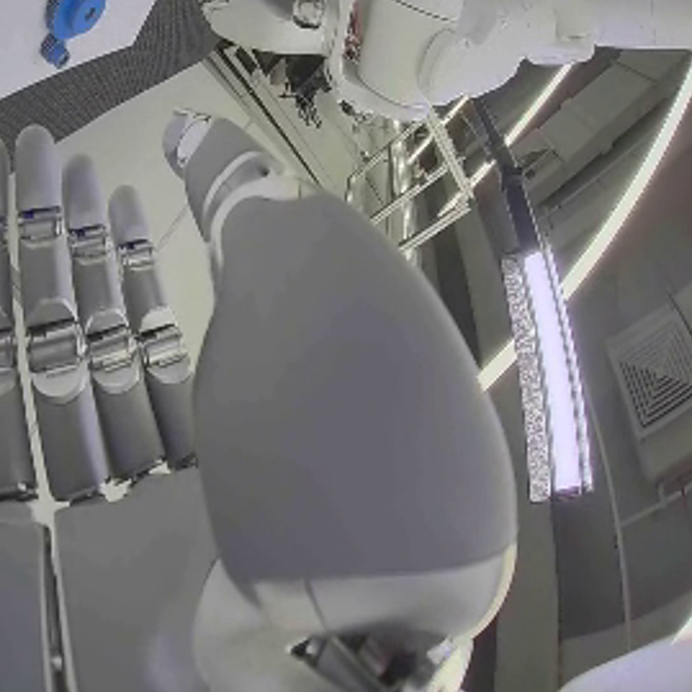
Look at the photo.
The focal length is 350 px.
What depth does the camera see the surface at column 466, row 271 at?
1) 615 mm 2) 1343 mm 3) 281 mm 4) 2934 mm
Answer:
4) 2934 mm
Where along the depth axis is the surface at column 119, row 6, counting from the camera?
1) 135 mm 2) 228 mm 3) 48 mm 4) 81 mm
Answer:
2) 228 mm
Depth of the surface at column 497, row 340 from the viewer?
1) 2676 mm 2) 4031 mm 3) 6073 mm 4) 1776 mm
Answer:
1) 2676 mm
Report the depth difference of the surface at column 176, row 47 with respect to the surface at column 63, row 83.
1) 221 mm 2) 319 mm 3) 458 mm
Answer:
1) 221 mm
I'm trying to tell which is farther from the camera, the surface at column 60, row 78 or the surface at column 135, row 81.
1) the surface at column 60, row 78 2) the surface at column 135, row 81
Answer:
2) the surface at column 135, row 81
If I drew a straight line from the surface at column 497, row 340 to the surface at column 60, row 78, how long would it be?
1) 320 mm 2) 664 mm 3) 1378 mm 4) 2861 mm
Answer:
4) 2861 mm
